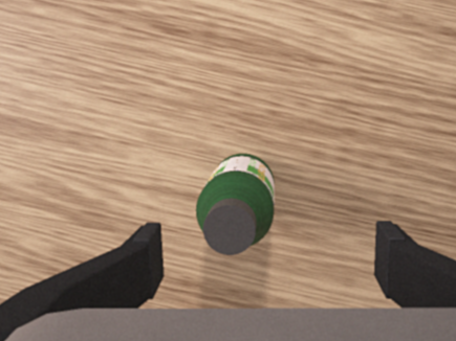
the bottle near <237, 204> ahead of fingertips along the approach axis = 66mm
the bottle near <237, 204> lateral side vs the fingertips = Left
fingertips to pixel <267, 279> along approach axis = 164mm
